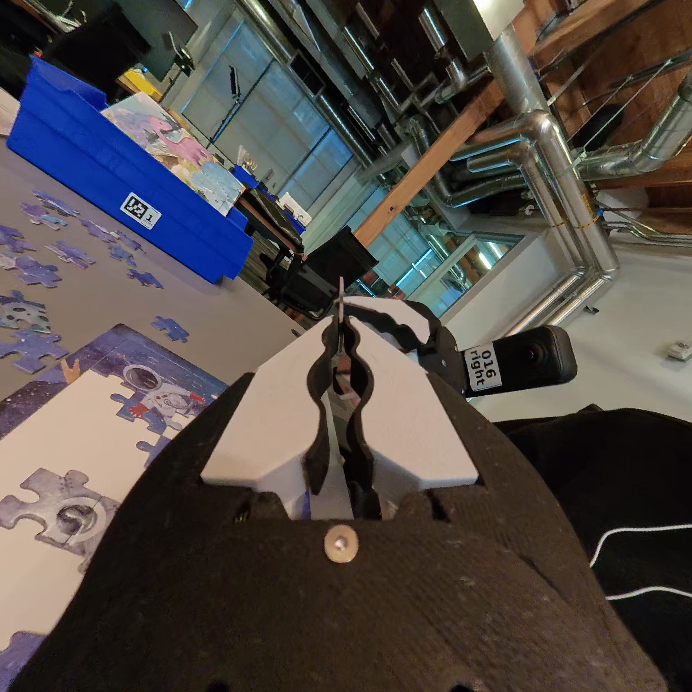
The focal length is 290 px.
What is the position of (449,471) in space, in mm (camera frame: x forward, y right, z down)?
(66, 24, 29)

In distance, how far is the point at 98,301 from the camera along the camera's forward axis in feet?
0.856

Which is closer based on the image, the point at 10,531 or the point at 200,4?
the point at 10,531

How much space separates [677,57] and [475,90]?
140.5 centimetres

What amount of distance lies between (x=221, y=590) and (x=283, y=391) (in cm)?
4.9

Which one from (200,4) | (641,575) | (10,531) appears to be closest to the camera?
(10,531)

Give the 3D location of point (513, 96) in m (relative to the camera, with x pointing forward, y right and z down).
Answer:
(2.174, 1.254, -1.872)

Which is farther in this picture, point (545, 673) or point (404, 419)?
point (404, 419)

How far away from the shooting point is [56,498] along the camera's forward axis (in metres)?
0.138

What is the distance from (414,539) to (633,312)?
11.127 ft

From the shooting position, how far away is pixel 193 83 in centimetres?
496.2

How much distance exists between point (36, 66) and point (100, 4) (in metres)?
4.130

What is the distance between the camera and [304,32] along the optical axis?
153.93 inches

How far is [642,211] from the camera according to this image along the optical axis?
2.671 m

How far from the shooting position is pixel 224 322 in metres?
0.413

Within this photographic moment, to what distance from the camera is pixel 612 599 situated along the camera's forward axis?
0.211 m

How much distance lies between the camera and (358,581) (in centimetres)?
4.6
